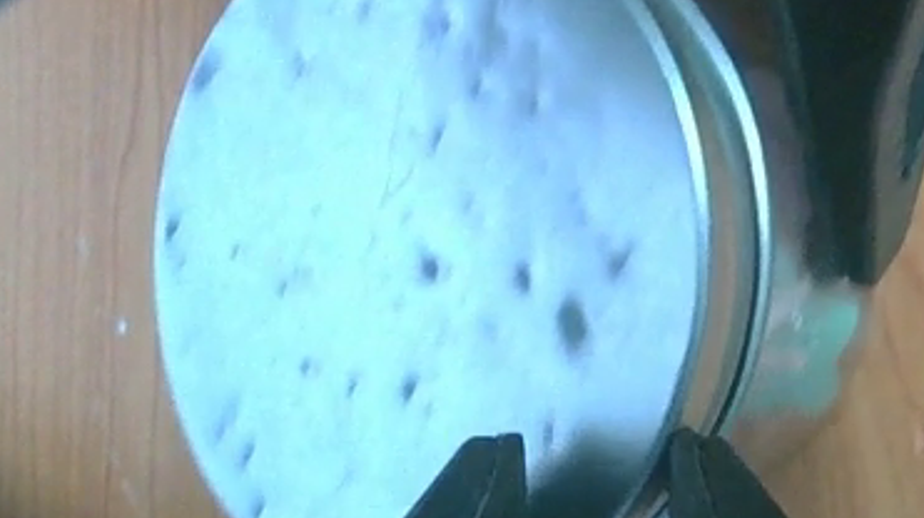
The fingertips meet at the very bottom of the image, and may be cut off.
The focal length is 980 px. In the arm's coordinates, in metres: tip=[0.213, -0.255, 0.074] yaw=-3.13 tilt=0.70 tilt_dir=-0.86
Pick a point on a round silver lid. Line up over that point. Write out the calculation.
Round silver lid: at (434, 207)
Where the gripper would land: (600, 503)
Gap right in the image ≈ -0.021 m
Gap up in the image ≈ 0.029 m
Image right, in the arm's axes = (cos(yaw), sin(yaw)) = (cos(-3.13), sin(-3.13)) = (-1.000, -0.012)
Image up, in the arm's axes = (-sin(yaw), cos(yaw)) = (0.012, -1.000)
Move = gap right × image right + gap up × image up = -0.021 × (-1.000, -0.012) + 0.029 × (0.012, -1.000) = (0.021, -0.029) m
New position = tip + move = (0.213, -0.255) + (0.021, -0.029) = (0.234, -0.284) m
Length of the move = √(0.021² + (-0.029)²) = 0.036 m
Lined up before the move (within 0.02 m)? 0.036 ≥ 0.02, so no
